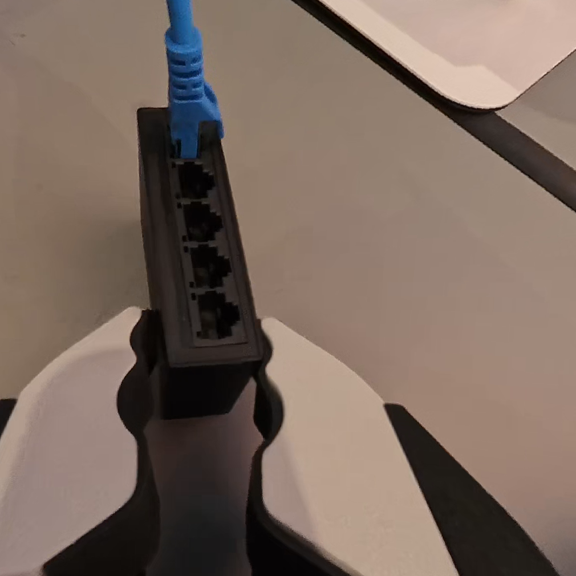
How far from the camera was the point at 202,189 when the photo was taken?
0.135 meters

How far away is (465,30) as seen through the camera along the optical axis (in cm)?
29.3

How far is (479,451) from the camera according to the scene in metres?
0.173

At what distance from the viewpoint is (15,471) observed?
0.213 ft

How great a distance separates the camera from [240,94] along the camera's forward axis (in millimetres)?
231

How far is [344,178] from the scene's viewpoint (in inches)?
8.75

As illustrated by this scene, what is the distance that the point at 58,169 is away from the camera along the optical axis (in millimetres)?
183

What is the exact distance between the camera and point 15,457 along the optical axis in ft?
0.221

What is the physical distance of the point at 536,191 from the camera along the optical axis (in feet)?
0.819

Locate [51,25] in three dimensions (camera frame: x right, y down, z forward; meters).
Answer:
(-0.116, -0.123, 0.222)
